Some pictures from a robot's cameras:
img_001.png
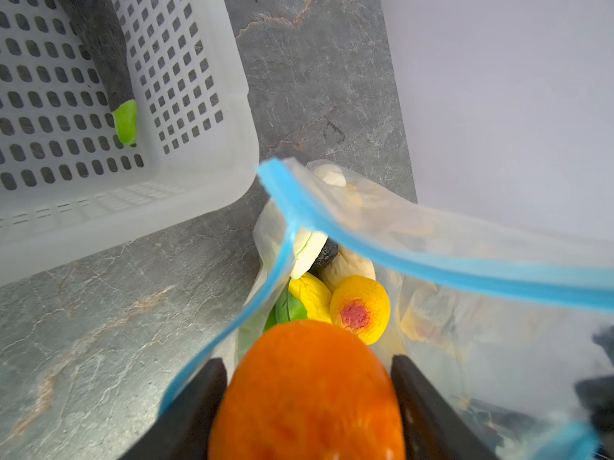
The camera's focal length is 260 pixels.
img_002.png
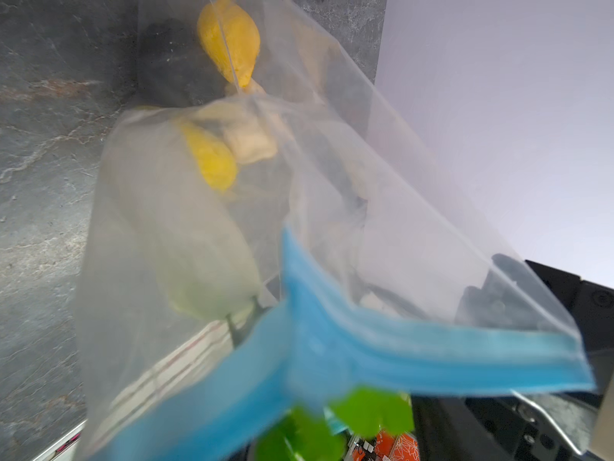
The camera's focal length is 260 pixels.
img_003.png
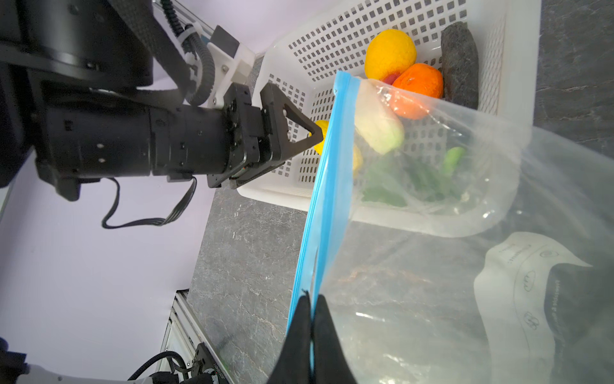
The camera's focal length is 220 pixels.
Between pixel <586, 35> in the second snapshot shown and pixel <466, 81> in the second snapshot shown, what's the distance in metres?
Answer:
0.180 m
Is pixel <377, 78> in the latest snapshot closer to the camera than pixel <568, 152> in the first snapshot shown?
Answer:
yes
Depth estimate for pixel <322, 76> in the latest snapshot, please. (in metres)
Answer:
0.412 m
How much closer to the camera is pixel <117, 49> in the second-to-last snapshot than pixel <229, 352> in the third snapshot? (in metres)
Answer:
0.228 m
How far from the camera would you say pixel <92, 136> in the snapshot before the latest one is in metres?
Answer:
0.223 m
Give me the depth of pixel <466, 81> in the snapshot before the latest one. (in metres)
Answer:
0.495 m
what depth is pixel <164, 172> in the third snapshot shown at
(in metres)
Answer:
0.164 m
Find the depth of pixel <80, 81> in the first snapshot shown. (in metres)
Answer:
0.189 m
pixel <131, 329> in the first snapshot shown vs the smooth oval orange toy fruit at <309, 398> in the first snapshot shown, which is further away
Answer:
pixel <131, 329> in the first snapshot shown
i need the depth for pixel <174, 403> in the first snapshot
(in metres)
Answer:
0.070 m
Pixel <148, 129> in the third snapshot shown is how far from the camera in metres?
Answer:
0.148 m
